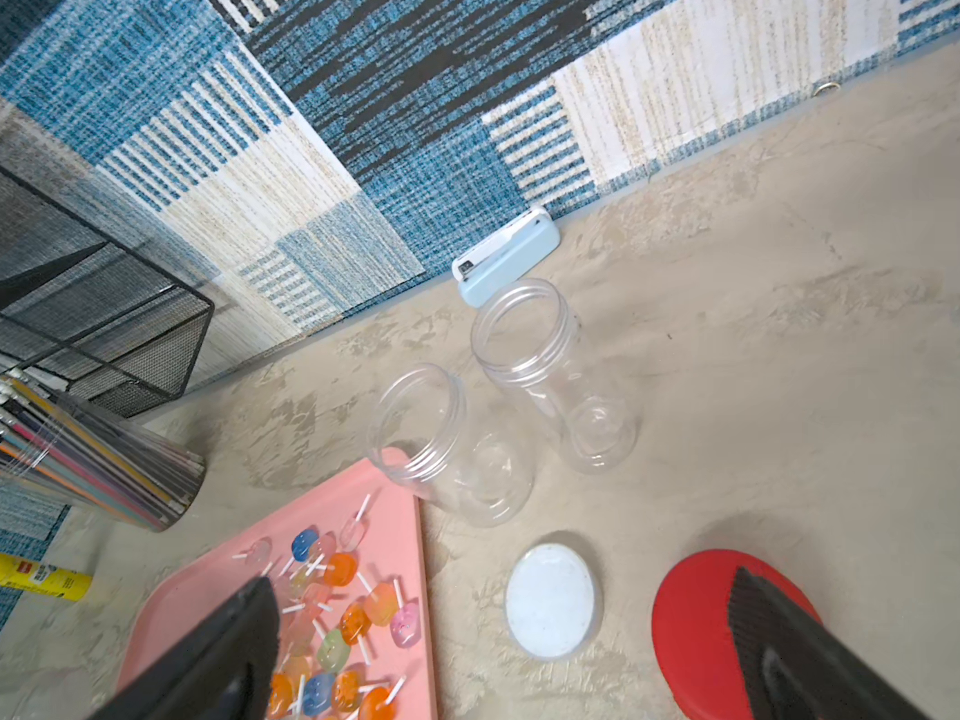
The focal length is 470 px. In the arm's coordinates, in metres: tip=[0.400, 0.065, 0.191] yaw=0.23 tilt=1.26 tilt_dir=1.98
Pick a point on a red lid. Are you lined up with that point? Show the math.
Red lid: at (705, 644)
Spot straight below the gripper: (682, 711)
Offset right in the picture: about 0.015 m
Offset up in the picture: about 0.021 m
Picture right, in the arm's axes = (cos(yaw), sin(yaw)) = (cos(0.23), sin(0.23)) = (0.974, 0.228)
Picture up, in the arm's axes = (-sin(yaw), cos(yaw)) = (-0.228, 0.974)
Move = offset right * picture right + offset up * picture up = 0.015 * (0.974, 0.228) + 0.021 * (-0.228, 0.974) = (0.010, 0.024) m
New position = tip + move = (0.400, 0.065) + (0.010, 0.024) = (0.410, 0.089) m
Length of the move = sqrt(0.010^2 + 0.024^2) = 0.026 m
Lined up (within 0.02 m)? 0.026 >= 0.02, so no
